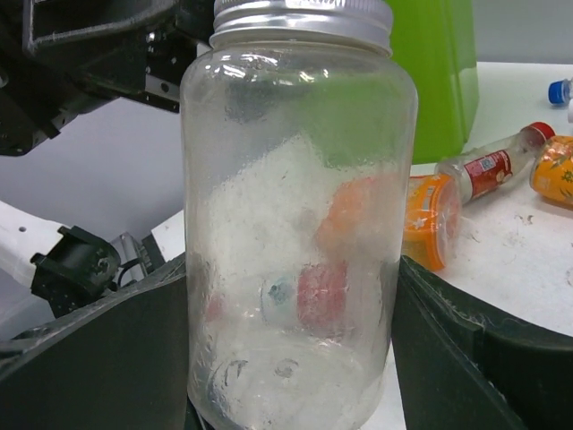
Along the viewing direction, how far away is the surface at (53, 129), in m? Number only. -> 0.314
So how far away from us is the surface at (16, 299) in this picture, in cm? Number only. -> 70.2
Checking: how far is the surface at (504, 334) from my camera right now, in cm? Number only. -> 7.1
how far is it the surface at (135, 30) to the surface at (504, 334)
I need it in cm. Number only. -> 17.3
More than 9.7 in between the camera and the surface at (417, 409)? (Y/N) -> N
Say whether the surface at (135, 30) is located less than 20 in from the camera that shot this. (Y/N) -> Y
